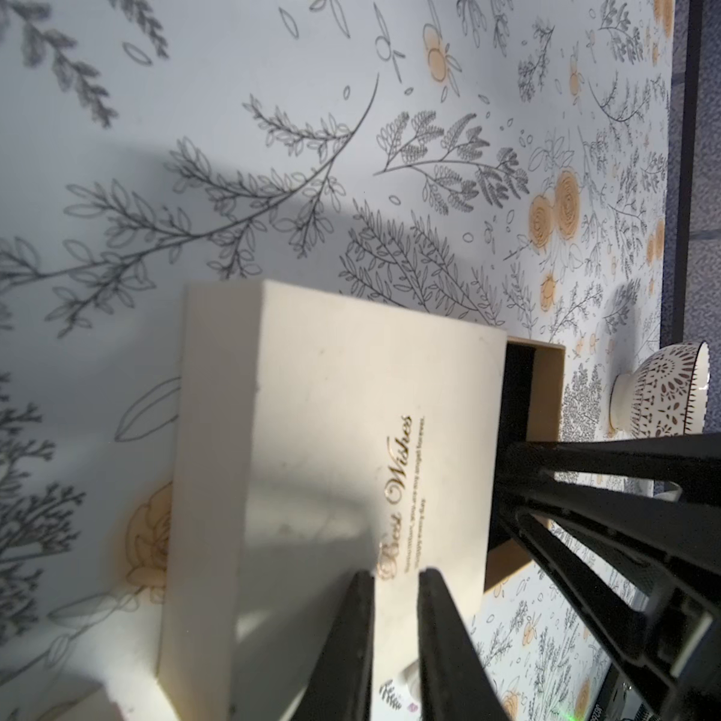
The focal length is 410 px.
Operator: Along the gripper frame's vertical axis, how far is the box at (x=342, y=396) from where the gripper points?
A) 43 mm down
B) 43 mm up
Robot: B)
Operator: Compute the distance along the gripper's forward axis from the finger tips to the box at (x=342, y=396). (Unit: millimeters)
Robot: 10 mm
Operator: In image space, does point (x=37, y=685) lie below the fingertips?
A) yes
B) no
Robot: A)
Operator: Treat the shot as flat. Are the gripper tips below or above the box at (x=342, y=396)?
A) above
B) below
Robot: B)
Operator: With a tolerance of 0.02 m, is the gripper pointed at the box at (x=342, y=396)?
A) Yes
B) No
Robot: B)
